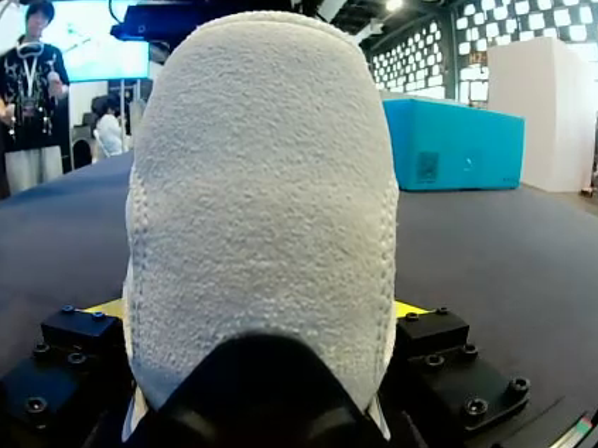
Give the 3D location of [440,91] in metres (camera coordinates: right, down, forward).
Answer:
(3.199, -2.746, 5.528)

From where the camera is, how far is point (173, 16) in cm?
10.9

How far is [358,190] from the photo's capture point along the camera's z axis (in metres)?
0.064

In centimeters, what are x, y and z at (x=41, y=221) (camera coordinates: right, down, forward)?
(-28.5, 0.7, 24.3)

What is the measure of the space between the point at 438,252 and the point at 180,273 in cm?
23.8

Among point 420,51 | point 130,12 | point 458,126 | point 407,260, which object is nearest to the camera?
point 130,12

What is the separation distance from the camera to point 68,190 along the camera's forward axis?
36.8 centimetres

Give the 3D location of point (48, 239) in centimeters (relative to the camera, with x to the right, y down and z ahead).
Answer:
(-23.3, 2.4, 20.8)

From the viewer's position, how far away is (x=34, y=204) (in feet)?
0.957

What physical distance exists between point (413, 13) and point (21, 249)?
7.811 meters

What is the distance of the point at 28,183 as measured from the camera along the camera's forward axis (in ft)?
3.550

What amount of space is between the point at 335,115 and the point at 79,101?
4511 mm

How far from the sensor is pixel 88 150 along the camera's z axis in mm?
2815

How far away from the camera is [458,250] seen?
0.243 m

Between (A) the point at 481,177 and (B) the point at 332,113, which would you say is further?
(A) the point at 481,177

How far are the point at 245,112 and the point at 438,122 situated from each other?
1.443ft

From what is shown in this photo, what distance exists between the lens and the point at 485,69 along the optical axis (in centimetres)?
431.9

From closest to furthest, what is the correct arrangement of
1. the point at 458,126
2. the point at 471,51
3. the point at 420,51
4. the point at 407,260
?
the point at 407,260
the point at 458,126
the point at 471,51
the point at 420,51

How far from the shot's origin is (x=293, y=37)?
2.39 inches

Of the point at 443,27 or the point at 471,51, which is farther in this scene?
the point at 443,27

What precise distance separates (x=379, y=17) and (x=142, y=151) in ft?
24.931

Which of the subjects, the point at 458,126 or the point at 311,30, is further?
the point at 458,126
